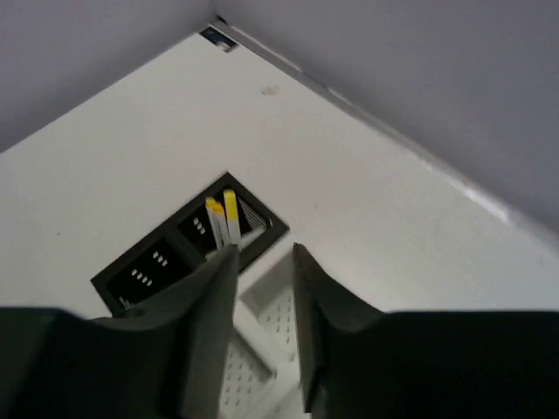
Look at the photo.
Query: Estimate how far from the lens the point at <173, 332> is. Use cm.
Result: Approx. 6.1 cm.
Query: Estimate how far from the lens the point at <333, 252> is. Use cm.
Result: Approx. 47.7 cm.
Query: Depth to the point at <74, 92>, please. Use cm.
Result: Approx. 71.1 cm.
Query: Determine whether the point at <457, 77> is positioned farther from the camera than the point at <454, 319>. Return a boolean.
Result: True
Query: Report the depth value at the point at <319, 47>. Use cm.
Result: Approx. 60.6 cm.
